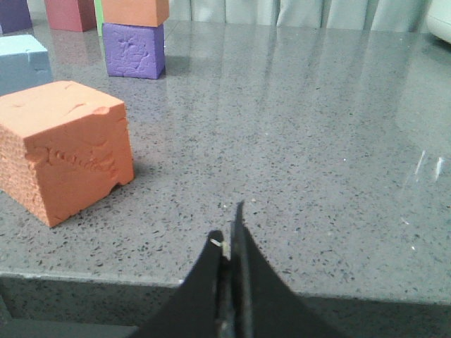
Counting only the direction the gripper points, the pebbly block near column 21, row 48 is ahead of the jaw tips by 214 millimeters.
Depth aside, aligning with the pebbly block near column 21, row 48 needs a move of 176 millimeters left and 56 millimeters up.
